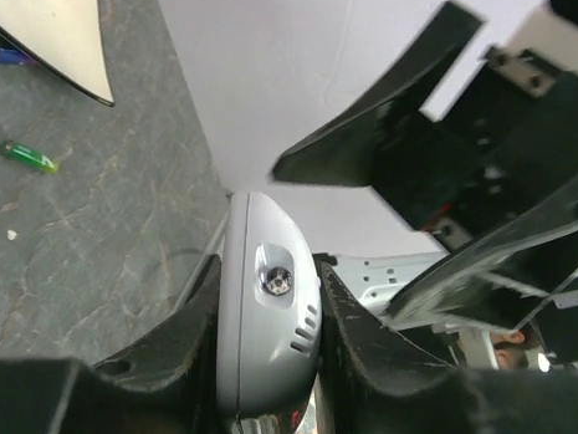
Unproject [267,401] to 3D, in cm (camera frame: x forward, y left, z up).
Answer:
(8.4, 0.4, -3.2)

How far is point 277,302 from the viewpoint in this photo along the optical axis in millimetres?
86

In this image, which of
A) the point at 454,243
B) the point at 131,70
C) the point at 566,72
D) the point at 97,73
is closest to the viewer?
the point at 566,72

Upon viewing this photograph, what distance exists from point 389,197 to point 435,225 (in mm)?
28

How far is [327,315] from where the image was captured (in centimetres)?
10.5

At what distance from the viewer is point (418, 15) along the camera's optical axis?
697mm

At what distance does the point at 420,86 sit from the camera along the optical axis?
0.229 metres

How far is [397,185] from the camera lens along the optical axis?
25.5 centimetres

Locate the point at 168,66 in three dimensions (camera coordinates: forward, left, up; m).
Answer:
(0.648, 0.162, 0.202)

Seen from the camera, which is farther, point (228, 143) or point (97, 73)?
point (228, 143)

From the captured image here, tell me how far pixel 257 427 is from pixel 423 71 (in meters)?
0.184

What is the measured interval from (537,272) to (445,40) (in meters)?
0.112

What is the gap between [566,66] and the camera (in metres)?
0.218

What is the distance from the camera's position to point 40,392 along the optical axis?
34 mm

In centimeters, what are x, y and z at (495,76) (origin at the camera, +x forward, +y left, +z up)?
(23.6, -10.0, 6.8)

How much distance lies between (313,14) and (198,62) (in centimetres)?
18.5

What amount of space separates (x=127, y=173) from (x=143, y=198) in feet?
0.106

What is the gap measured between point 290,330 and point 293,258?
0.014 m

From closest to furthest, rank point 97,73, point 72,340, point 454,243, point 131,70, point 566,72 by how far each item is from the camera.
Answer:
point 566,72, point 454,243, point 72,340, point 97,73, point 131,70

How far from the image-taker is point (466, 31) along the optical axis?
0.727ft

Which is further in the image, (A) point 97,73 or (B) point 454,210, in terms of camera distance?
(A) point 97,73

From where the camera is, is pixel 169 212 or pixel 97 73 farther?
pixel 169 212

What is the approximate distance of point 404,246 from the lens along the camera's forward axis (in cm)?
84.9
